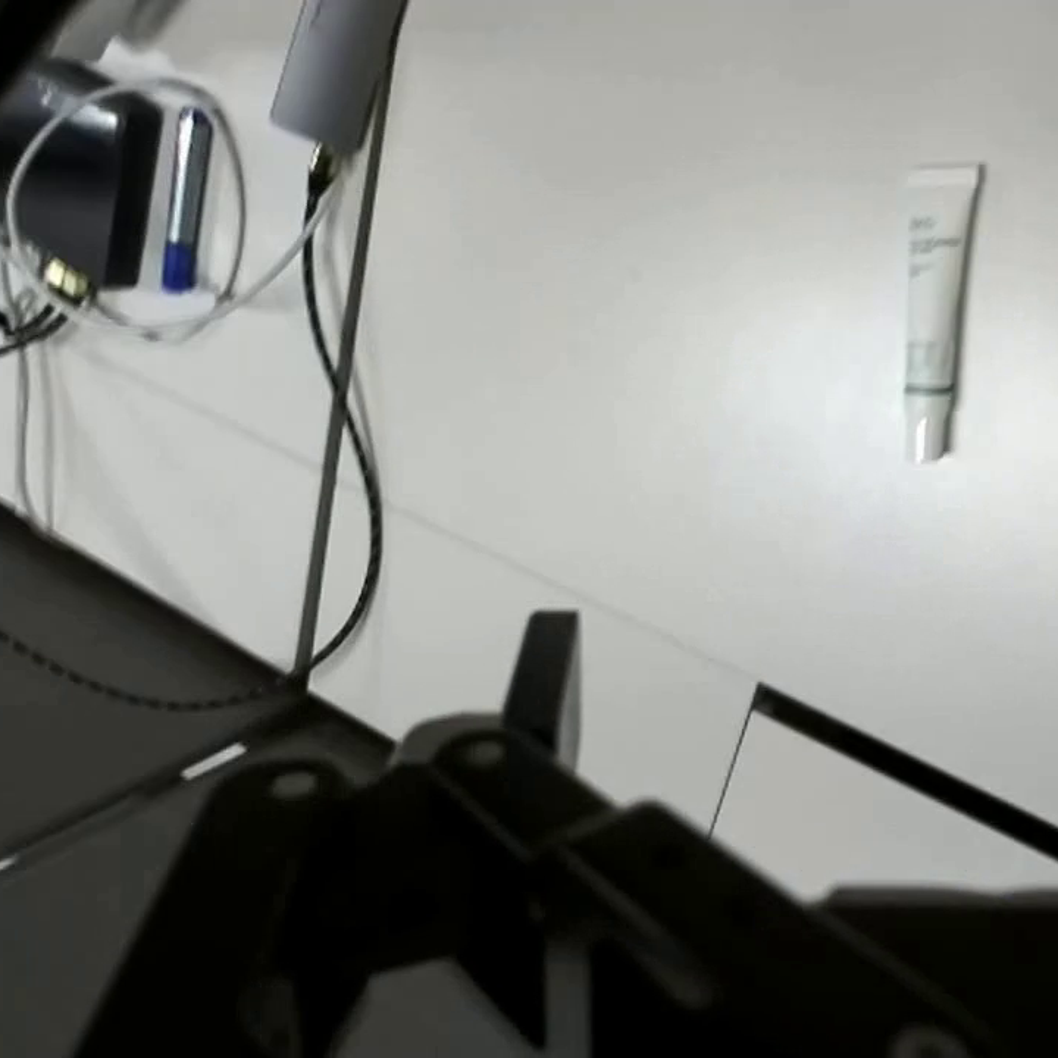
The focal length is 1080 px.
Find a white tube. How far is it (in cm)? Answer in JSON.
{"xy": [945, 188], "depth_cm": 51.3}
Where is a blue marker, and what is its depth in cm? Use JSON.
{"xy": [194, 127], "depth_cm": 72.5}
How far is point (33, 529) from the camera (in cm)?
92.7
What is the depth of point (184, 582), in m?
0.853
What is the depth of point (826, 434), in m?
0.576
